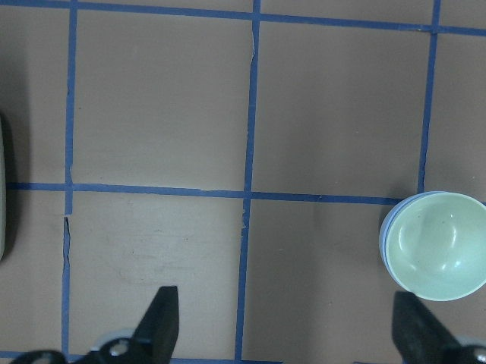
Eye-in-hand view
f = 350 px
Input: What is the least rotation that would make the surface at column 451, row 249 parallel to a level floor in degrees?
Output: About 25°
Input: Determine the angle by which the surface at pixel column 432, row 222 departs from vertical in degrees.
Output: About 84°
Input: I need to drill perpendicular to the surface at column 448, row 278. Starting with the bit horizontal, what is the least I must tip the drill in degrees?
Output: About 17°
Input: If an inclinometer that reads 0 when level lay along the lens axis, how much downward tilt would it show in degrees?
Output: About 86°
